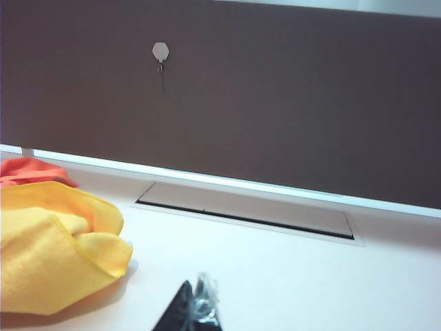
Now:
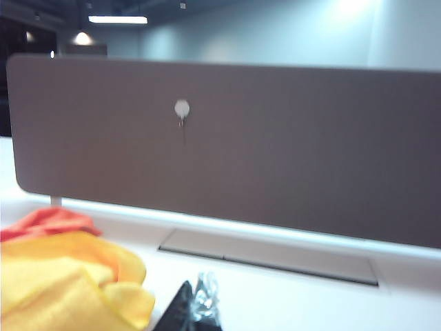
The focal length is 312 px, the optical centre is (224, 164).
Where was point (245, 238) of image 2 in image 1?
[225, 192]
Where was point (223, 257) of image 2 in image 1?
[202, 211]
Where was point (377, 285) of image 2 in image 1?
[352, 238]
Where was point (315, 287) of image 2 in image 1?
[292, 239]
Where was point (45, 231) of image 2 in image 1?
[16, 181]
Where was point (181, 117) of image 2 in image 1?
[160, 61]
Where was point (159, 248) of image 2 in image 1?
[137, 201]
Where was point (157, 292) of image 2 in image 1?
[135, 243]
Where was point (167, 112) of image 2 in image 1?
[145, 55]
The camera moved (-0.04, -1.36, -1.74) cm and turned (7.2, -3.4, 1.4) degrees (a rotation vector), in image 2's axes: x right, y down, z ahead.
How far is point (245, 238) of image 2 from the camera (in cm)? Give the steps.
Match in image 1: (225, 192)
Lens distortion: small
With the camera's turn undone = (225, 192) rotated by (-7.2, 3.4, -1.4) degrees = (245, 232)
Shift in y = 232 − 238 = -6 px, too small to triangulate
Depth ≈ 62.5 cm
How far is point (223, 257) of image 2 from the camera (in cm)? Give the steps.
Match in image 1: (202, 211)
Lens distortion: small
With the camera's turn undone = (202, 211) rotated by (-7.2, 3.4, -1.4) degrees = (222, 252)
Shift in y = 252 − 257 = -5 px, too small to triangulate
Depth ≈ 54.7 cm
